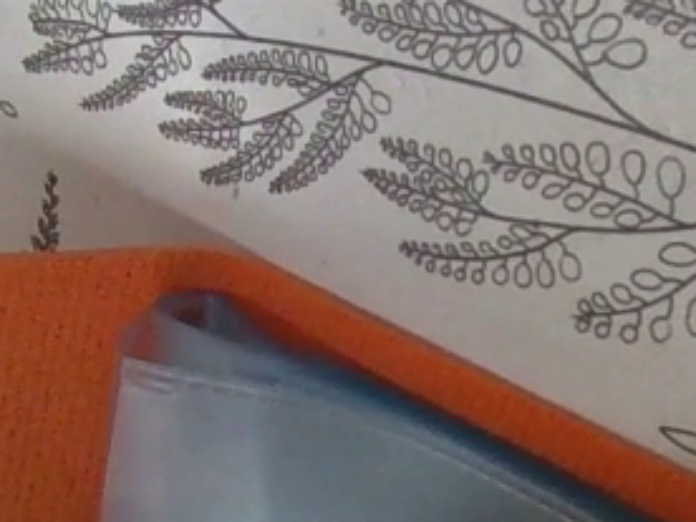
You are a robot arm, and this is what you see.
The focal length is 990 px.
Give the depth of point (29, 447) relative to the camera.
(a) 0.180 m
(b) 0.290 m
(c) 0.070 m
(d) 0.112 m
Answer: d
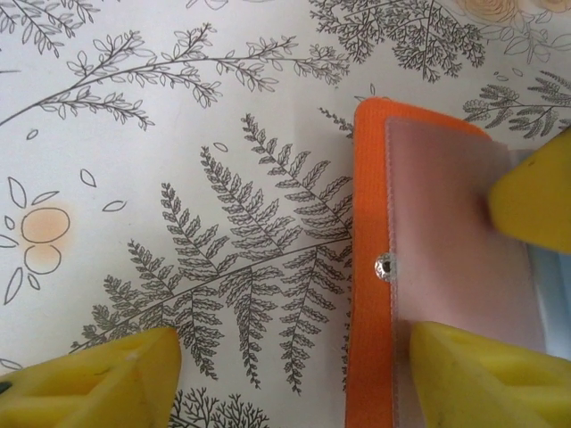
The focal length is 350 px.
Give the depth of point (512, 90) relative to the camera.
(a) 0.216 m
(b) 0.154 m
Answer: b
